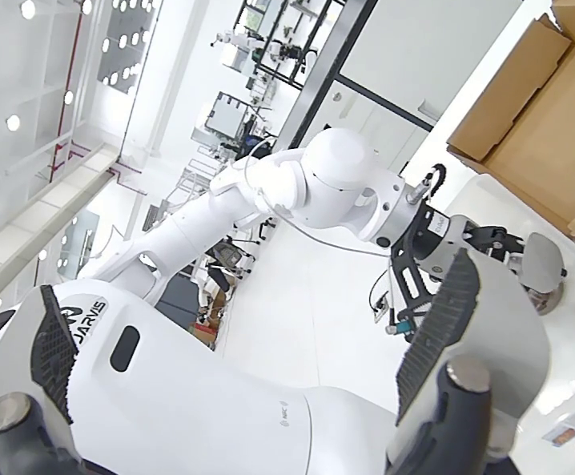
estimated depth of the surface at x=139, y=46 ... 637 cm
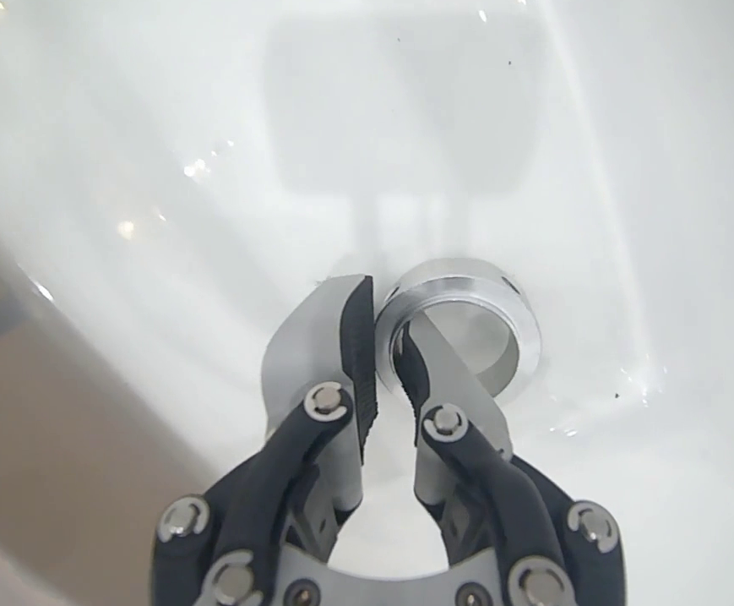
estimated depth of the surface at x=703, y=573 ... 17 cm
